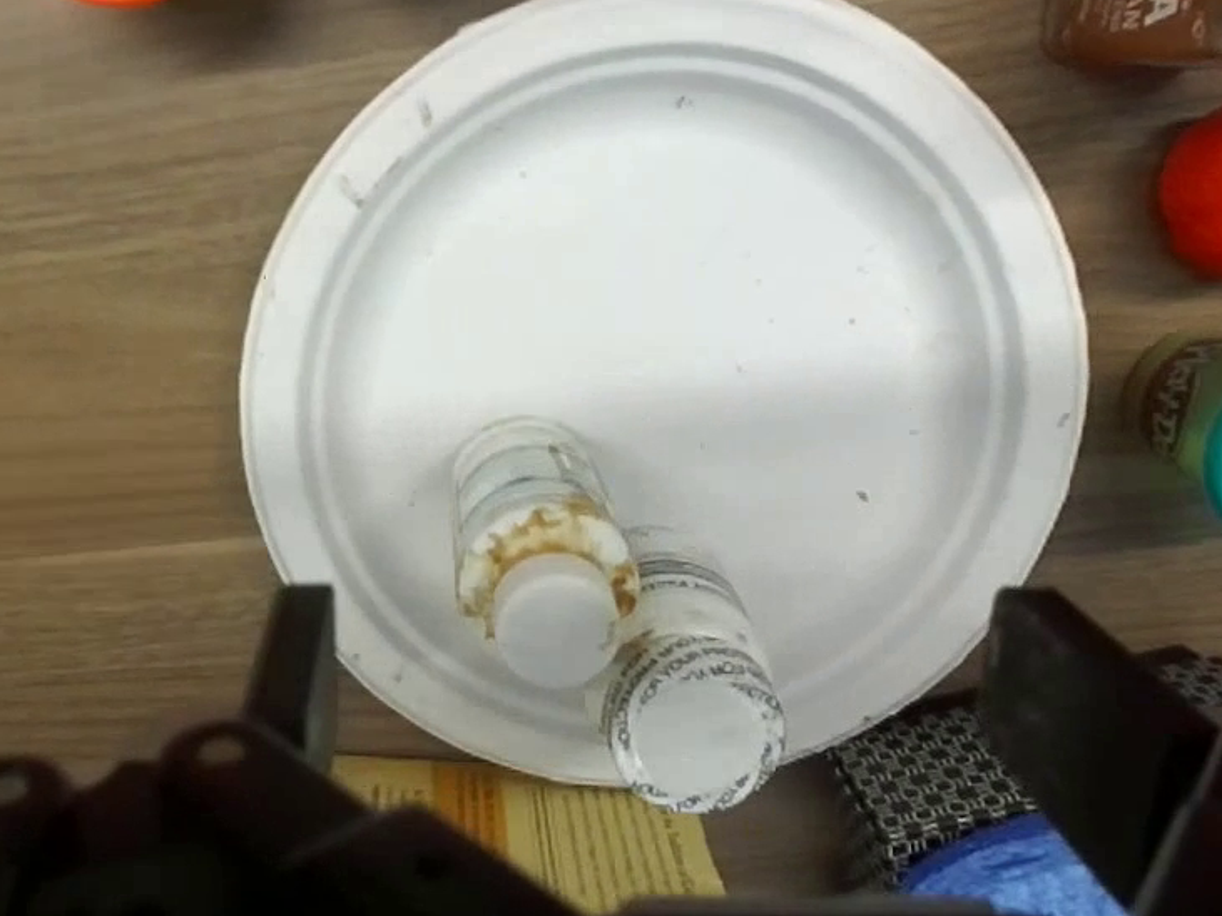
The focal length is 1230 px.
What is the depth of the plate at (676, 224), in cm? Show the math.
Physical size ≈ 21.4 cm
Opposite edges: (244, 431), (1081, 315)
Size in pixels = √((1081 - 244)² + (431 - 315)²) = 845 px
Distance from the camera = focal length · physical size / size in pixels = 1230 · 21.4 / 845 = 31.2 cm
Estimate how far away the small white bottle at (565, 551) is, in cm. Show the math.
Physical size ≈ 3.7 cm
Opposite edges: (457, 555), (628, 550)
Size in pixels = √((628 - 457)² + (555 - 550)²) = 171 px
Distance from the camera = focal length · physical size / size in pixels = 1230 · 3.7 / 171 = 26.6 cm
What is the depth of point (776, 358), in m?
0.33
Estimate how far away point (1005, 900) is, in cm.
29.8
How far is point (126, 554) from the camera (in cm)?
35.3
